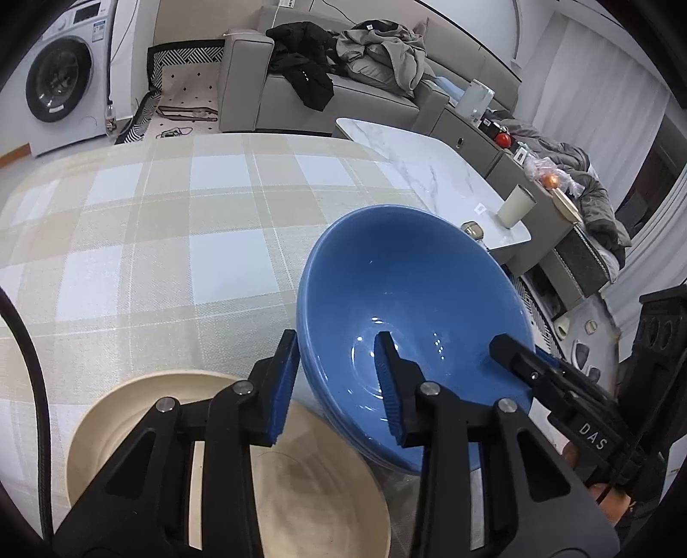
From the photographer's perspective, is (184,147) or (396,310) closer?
(396,310)

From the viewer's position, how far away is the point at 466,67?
2.092 m

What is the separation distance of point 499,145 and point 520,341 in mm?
1762

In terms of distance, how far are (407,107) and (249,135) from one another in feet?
5.858

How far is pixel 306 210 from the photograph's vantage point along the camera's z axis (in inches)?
15.45

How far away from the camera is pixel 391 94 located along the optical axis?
1.785 meters

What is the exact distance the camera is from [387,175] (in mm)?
553

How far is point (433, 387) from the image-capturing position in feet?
0.251

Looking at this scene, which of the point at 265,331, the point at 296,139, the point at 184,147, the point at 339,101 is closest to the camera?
the point at 265,331

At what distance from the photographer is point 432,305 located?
8.78 inches

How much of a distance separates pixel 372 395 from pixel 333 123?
1.929 meters

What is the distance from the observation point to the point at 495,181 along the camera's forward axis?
4.577 ft

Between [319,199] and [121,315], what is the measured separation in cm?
33.4

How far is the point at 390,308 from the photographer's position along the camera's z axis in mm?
220

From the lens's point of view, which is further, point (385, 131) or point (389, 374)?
point (385, 131)

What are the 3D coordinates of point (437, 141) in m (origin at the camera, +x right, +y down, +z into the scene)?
(0.609, -0.784, 1.338)

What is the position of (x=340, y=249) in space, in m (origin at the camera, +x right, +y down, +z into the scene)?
(0.004, -0.016, 0.178)

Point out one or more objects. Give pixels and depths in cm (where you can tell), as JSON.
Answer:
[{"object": "checked tablecloth", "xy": [172, 235], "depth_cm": 28.5}, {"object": "beige plate", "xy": [141, 412]}]
